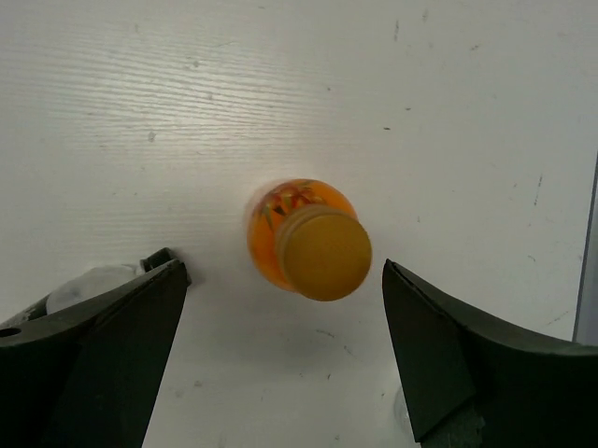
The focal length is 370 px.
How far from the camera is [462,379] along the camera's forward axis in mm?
79

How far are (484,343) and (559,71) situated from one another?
31.2cm

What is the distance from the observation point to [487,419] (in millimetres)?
69

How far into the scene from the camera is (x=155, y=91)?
23.6 cm

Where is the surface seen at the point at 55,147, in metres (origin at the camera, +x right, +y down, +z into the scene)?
(-0.155, -0.052, 0.230)

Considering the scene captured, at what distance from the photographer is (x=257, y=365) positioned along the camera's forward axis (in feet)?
0.907

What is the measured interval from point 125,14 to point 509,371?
10.65 inches

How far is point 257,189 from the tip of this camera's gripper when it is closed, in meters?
0.119

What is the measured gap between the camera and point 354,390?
0.966ft

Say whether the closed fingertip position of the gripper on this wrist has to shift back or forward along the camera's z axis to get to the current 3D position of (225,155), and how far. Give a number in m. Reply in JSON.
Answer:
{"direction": "forward", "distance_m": 0.100}

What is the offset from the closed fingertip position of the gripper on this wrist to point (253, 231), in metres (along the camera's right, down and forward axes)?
(-0.018, -0.016, 0.046)

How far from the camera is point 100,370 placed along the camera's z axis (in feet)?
0.279

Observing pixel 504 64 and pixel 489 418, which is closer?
pixel 489 418

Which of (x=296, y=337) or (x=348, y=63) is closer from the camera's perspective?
(x=348, y=63)

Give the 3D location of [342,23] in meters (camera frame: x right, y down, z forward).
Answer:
(0.030, -0.143, 0.251)

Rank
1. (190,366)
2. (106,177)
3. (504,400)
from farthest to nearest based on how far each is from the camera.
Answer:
(190,366)
(106,177)
(504,400)

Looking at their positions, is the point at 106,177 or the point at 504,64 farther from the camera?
the point at 504,64

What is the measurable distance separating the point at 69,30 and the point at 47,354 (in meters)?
0.232

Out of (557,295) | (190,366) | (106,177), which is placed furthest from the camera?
(557,295)

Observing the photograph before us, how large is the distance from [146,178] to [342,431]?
24.9cm

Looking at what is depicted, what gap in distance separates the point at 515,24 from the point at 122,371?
33.7cm

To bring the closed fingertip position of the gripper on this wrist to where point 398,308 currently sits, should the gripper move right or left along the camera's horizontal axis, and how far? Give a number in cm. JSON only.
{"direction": "right", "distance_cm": 4.1}

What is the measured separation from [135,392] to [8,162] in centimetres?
20.3

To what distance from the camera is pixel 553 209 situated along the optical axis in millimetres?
304

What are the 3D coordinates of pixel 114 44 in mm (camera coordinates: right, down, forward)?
(-116, -117, 227)

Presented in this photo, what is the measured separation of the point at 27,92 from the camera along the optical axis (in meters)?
0.223

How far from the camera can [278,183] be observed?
0.851 feet
